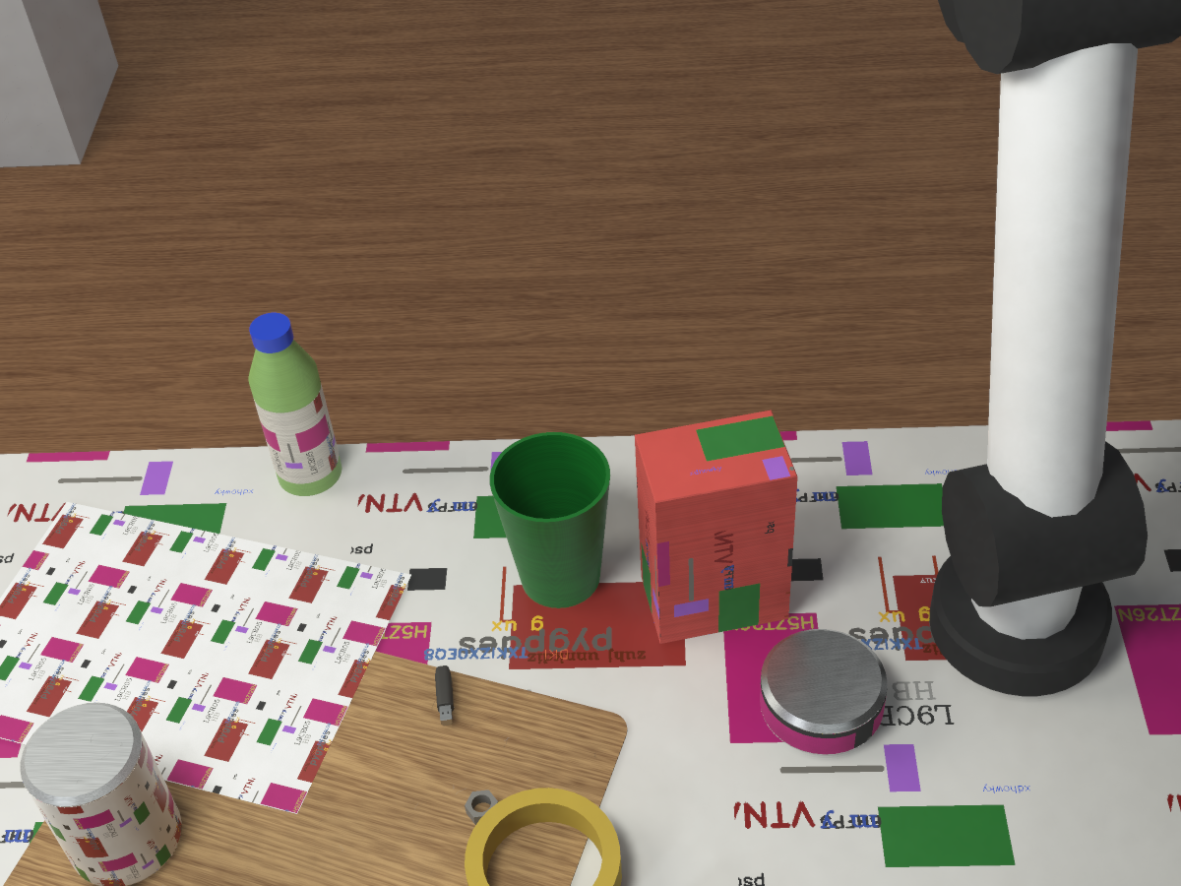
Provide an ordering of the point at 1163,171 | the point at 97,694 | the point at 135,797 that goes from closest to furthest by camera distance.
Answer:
the point at 135,797 < the point at 97,694 < the point at 1163,171

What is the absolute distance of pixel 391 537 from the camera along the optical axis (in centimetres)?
120.7

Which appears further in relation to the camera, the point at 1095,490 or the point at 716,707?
the point at 716,707

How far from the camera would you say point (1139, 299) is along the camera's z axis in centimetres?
226.5

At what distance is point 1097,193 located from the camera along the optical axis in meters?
0.87

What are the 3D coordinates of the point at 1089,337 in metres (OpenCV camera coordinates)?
(0.294, -0.062, 0.919)

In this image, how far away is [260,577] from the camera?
1184 mm

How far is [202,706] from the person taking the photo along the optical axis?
1.11 m

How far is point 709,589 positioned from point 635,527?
0.13 m

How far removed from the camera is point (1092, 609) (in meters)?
1.08

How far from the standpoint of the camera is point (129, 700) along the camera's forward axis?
3.651 ft

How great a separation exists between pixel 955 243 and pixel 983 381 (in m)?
0.30

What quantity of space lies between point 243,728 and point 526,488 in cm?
26.1

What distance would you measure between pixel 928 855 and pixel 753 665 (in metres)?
0.18

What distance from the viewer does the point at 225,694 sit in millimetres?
1112

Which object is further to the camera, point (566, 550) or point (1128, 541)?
point (566, 550)

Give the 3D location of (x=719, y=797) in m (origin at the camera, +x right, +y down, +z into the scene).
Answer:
(0.086, 0.236, 1.036)
